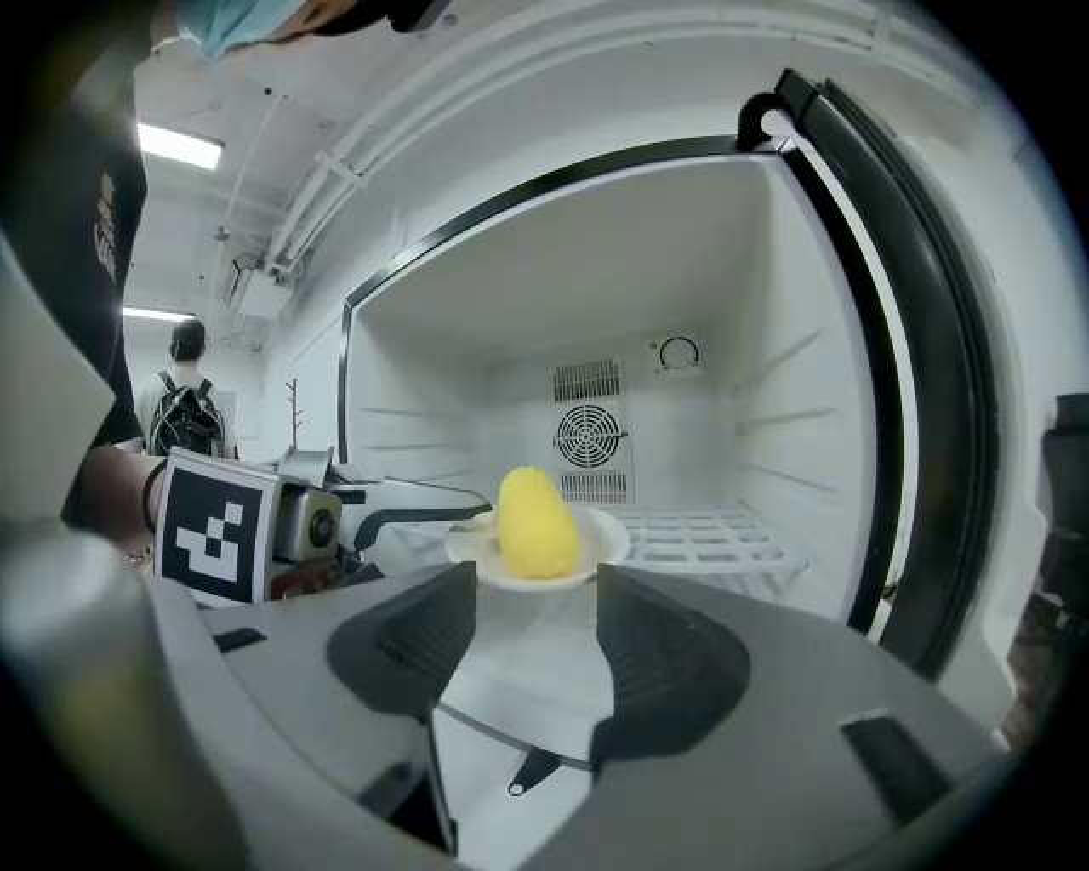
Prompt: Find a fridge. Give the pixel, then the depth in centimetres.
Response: x=751, y=324, 16.5 centimetres

